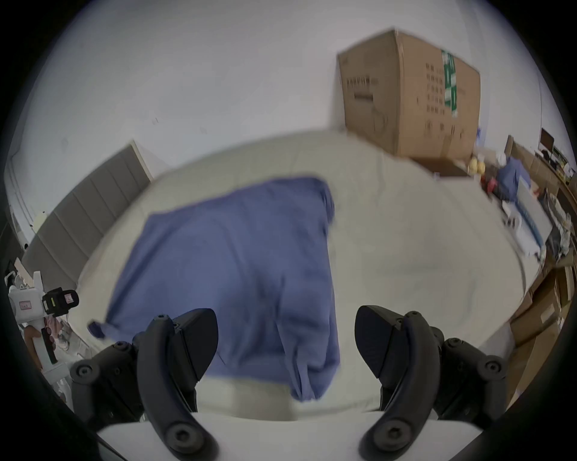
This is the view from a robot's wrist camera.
What's the z-distance of pixel (313, 139) from the camera? No need to be exact. Write numbers in words. Eighty-one centimetres
So how far is pixel (395, 209) from pixel (160, 120)? No need to be exact. Write numbers in words. One hundred thirty-eight centimetres
As seen in the photo, which lies farther from the camera: pixel (395, 209) or pixel (255, 163)? Pixel (255, 163)
Of the two, pixel (160, 120) and pixel (328, 216), which one is farther back? Pixel (160, 120)
What's the z-distance of pixel (295, 244) from the camera? No need to be exact. Write numbers in words. Thirty centimetres
Now find how far pixel (328, 216) is from pixel (313, 139). No need to be exact. Write numbers in words. Sixty-four centimetres
Guess how far pixel (332, 249) is from the lens. No need to be exact. Write numbers in words. Thirty centimetres
Quick check: how far is pixel (255, 163) from pixel (332, 249)? No need to be exact. Write numbers in words. Fifty-three centimetres
